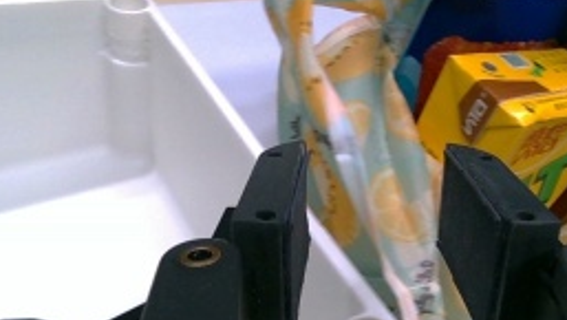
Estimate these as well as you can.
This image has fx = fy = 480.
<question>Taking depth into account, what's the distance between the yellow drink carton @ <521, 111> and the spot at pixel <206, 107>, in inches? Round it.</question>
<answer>4</answer>
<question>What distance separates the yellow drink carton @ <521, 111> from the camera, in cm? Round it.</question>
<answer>15</answer>
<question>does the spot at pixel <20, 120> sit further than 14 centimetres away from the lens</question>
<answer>Yes</answer>
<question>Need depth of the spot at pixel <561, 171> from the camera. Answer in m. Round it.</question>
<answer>0.19</answer>
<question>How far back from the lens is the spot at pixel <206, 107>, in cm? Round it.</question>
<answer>18</answer>
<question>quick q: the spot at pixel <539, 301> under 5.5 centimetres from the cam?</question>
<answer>No</answer>
